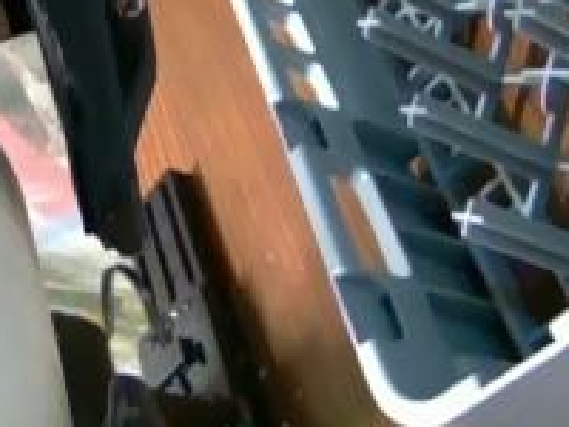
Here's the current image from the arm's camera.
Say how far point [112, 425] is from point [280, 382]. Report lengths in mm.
It comes to 455 millimeters.
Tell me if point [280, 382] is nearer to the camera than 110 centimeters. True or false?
true
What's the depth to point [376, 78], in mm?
498 millimeters.
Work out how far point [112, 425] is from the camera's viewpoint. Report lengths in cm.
That's 8.0 centimeters.
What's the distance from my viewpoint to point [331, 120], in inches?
Around 17.4 inches.
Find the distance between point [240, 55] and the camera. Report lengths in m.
It's about 0.638 meters away.
